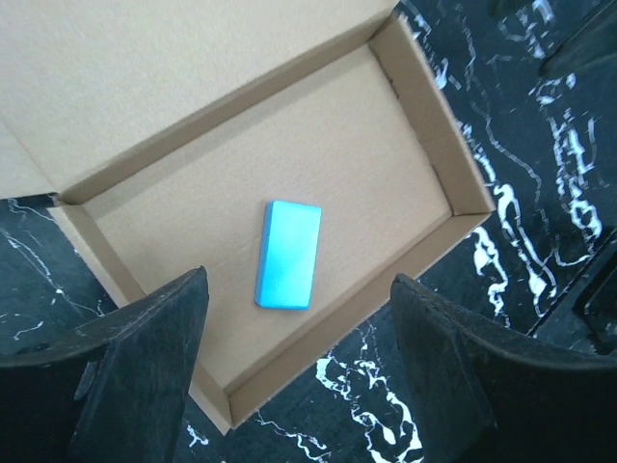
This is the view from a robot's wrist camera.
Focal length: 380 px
I need the actual distance from point <73, 78> to point <76, 429>, not the on-screen one. Roughly is fine. Use a full sentence.
As the crow flies, point <73, 78> to point <76, 429> is 0.14m.
In this picture, how far from the camera is point <133, 348>? Roughly is fine. Use a full sentence.
From the lens, point <133, 348> is about 0.09m away.
i need the depth for point <76, 429>
Roughly is fine. Use a full sentence.
Seen from the camera, point <76, 429> lies at a depth of 0.07m.
If you measured straight from point <398, 235> to point <442, 177> with a ruler, what would you get? Roughly is fine. Use a full sentence.
Point <442, 177> lies at a distance from point <398, 235> of about 0.05m.
For this image, determine the depth of point <172, 342>. Roughly is fine. Use a full sentence.
Point <172, 342> sits 0.11m from the camera.
